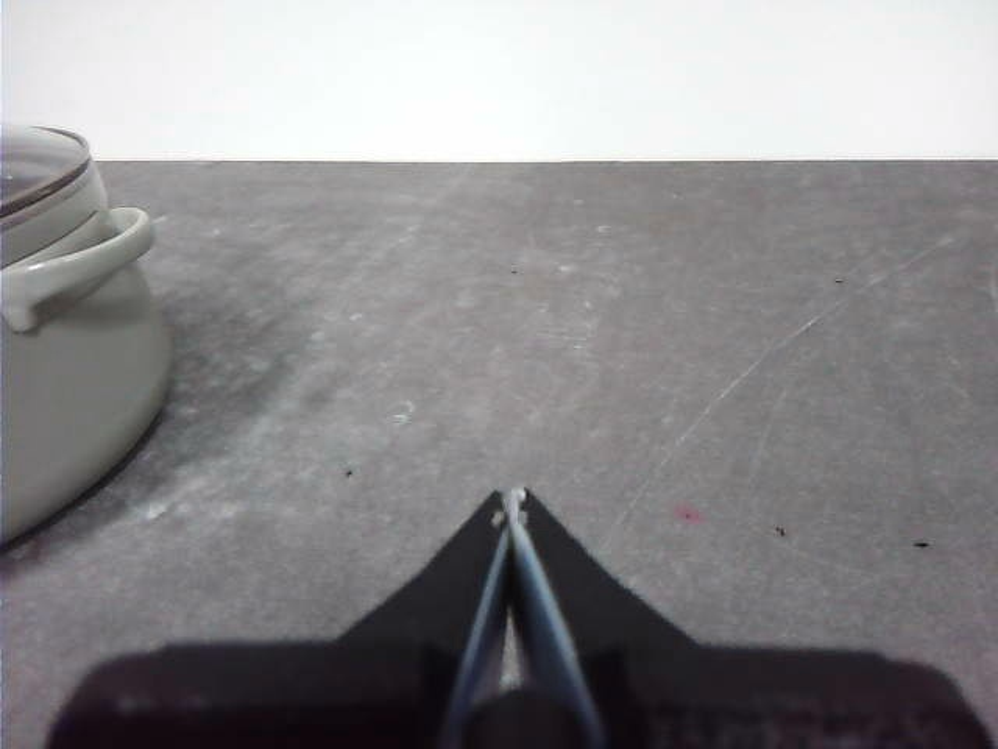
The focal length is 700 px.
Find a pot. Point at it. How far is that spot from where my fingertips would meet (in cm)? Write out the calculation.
Where the fingertips would meet: pixel (510, 508), depth ~ 13.4 cm
Pot: pixel (64, 358), depth ~ 28.8 cm
Forward = object depth - fingertip depth = 28.8 - 13.4 = 15.4 cm
Right of the fingertips ~ -18.2 cm
Down from the fingertips ~ -3.2 cm
Distance = sqrt(forward**2 + right**2 + down**2) = sqrt(15.4**2 + (-18.2)**2 + (-3.2)**2) = 24.1 cm
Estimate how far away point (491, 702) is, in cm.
10.3
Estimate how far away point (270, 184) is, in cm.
74.6
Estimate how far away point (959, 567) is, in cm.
26.7
